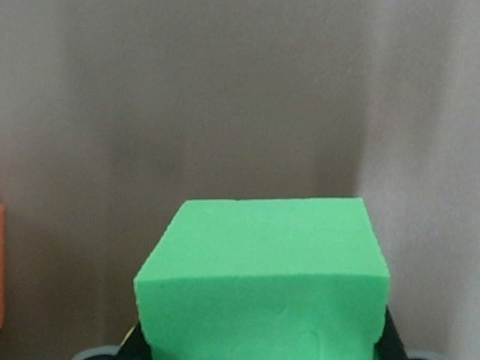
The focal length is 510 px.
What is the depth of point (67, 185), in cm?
21.3
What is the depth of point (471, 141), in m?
0.20
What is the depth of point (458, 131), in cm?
19.9
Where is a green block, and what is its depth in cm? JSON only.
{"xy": [264, 293], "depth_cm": 12.1}
